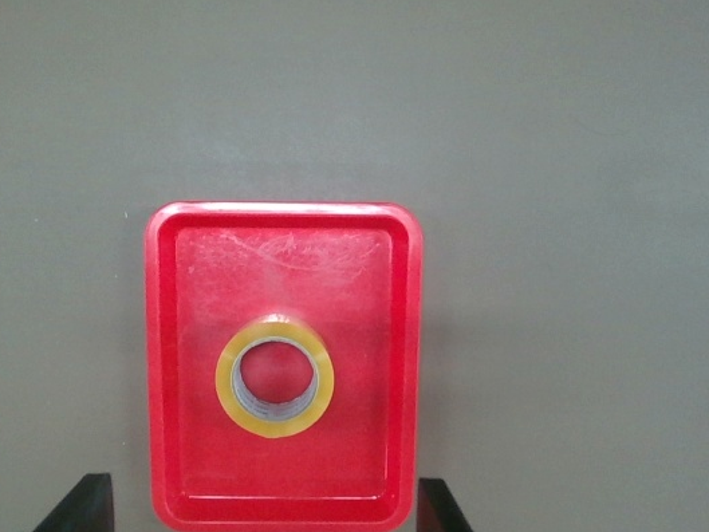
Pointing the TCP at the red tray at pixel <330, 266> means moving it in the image up.
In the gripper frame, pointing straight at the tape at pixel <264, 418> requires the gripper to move down.
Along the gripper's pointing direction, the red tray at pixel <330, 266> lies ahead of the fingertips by 36.7 centimetres.
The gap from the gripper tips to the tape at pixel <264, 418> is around 33.6 centimetres.
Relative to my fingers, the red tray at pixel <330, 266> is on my right.
